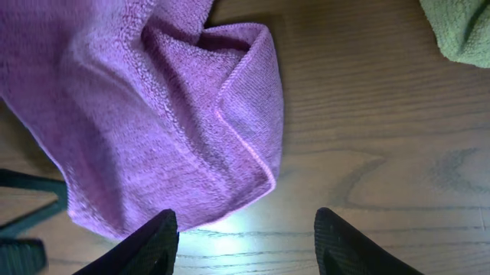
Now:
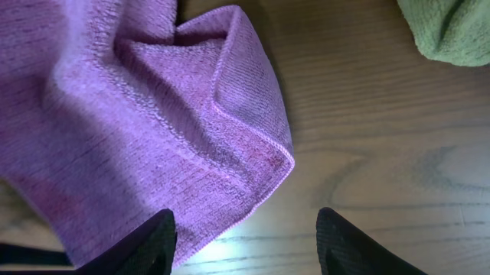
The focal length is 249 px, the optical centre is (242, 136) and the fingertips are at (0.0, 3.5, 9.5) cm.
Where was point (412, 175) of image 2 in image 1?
[430, 177]
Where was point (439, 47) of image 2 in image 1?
[463, 49]
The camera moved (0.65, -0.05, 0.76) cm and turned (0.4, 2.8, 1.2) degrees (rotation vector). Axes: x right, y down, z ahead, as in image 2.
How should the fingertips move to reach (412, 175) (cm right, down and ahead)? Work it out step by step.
Match in image 1: (430, 177)
Lens distortion: small
Without the rotation = (430, 177) rotated by (-0.4, -2.8, -1.2) degrees = (413, 174)
Parallax in x = 413 − 412 = 1 px, too small to triangulate
Depth by eye ≈ 21.9 cm
Right of the camera ≈ 15.1 cm
Down from the camera ≈ 3.5 cm
Offset = (right, down, depth) − fingertips = (15.1, 3.5, 21.9) − (0.0, 3.5, 9.5) = (15.1, 0.0, 12.4) cm
Is that point where the fingertips would close? no
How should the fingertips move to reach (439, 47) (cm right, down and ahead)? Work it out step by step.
Match in image 1: (463, 49)
Lens distortion: small
Without the rotation = (463, 49) rotated by (-0.4, -2.8, -1.2) degrees = (440, 50)
Parallax in y = 50 − 47 = 3 px, too small to triangulate
Depth by eye ≈ 18.5 cm
Right of the camera ≈ 14.8 cm
Down from the camera ≈ -6.7 cm
Offset = (right, down, depth) − fingertips = (14.8, -6.7, 18.5) − (0.0, 3.5, 9.5) = (14.8, -10.2, 9.0) cm
Is that point where the fingertips would close? no
